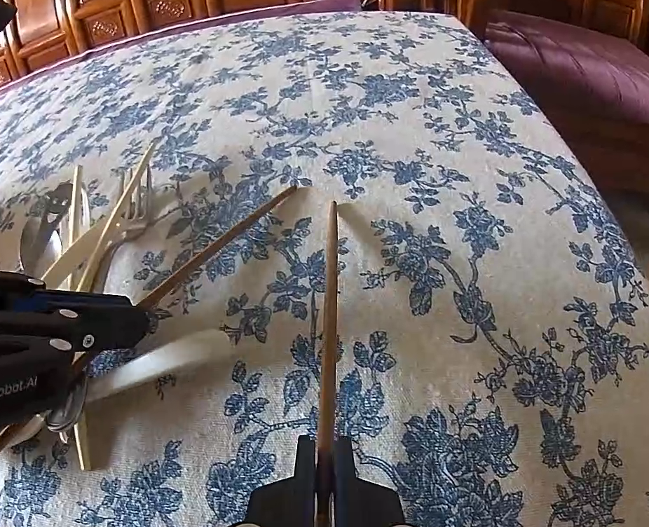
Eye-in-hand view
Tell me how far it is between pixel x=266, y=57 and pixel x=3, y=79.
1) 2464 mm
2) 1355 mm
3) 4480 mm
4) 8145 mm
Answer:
2) 1355 mm
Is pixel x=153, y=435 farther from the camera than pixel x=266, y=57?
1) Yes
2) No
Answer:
2) No
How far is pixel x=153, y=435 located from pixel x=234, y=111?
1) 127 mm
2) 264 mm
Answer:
2) 264 mm
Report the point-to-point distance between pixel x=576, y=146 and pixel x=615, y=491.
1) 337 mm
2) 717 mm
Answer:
2) 717 mm
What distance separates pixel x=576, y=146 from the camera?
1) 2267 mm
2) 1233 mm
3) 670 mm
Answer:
3) 670 mm
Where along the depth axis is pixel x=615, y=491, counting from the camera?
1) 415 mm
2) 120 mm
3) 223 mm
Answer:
2) 120 mm
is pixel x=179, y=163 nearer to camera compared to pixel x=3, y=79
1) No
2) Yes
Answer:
2) Yes
